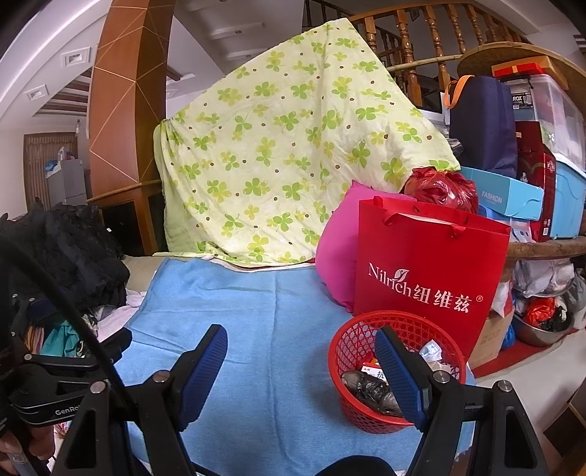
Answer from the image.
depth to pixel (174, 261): 93 cm.
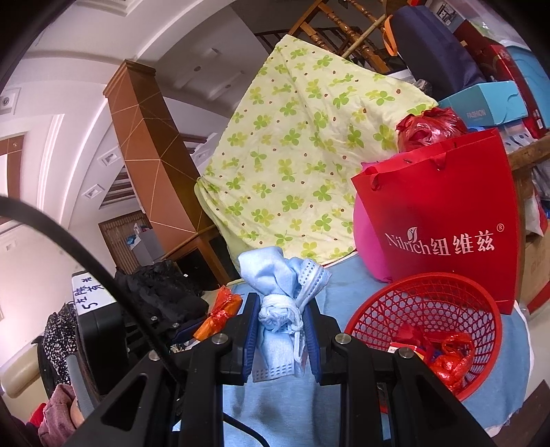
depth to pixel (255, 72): 265 cm.
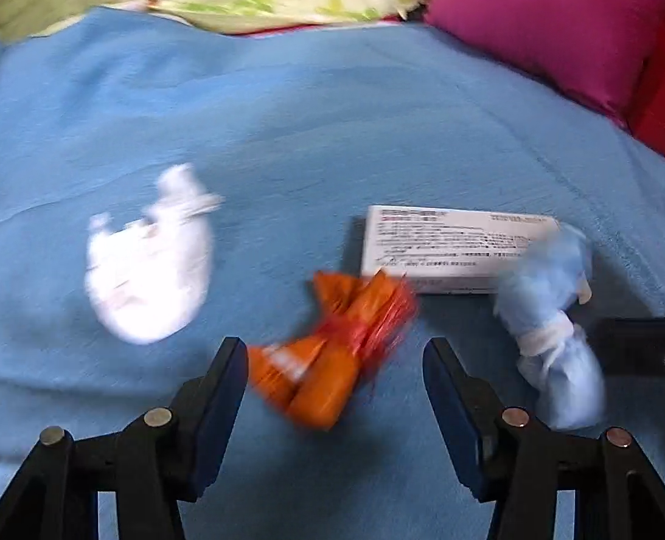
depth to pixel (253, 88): 31 cm.
